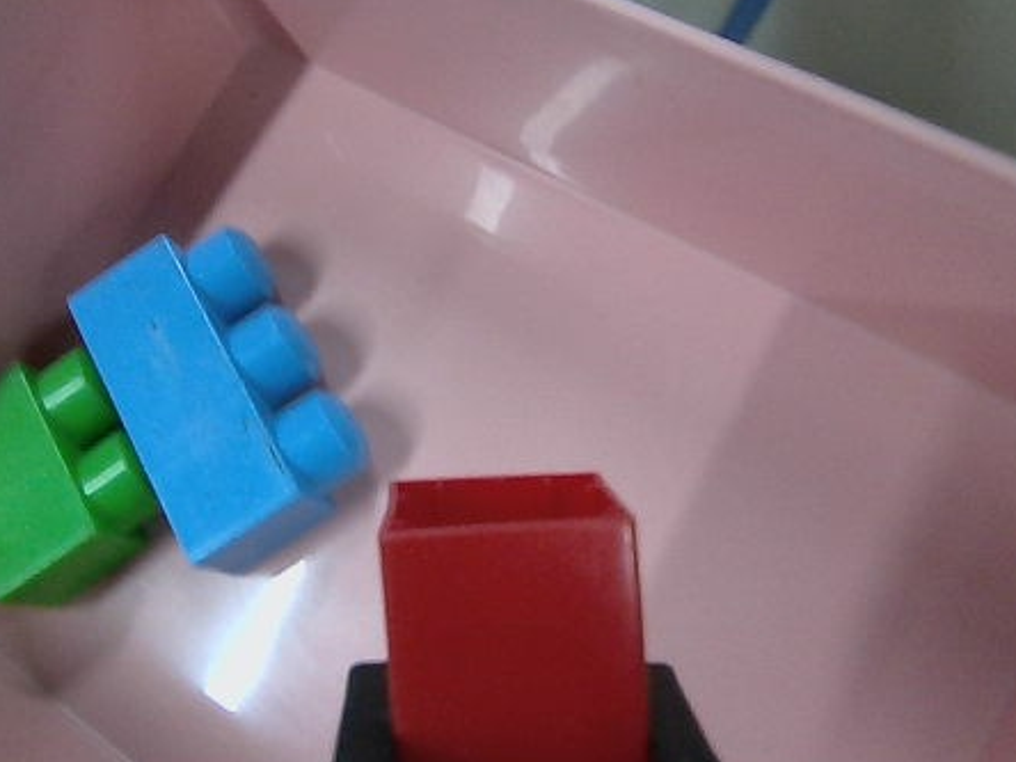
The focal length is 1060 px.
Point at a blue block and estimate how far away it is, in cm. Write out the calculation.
Location: (207, 367)
Edge pixels: (138, 251), (298, 534)
Apparent size = √((298 - 138)² + (534 - 251)²) = 325 px
Actual size ≈ 10.1 cm
Distance = focal length · actual size / apparent size = 1060 · 10.1 / 325 = 32.9 cm
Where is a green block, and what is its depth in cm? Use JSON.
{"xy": [53, 504], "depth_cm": 31.7}
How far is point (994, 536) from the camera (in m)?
0.29
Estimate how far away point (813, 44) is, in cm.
34.0
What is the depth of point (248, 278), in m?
0.33
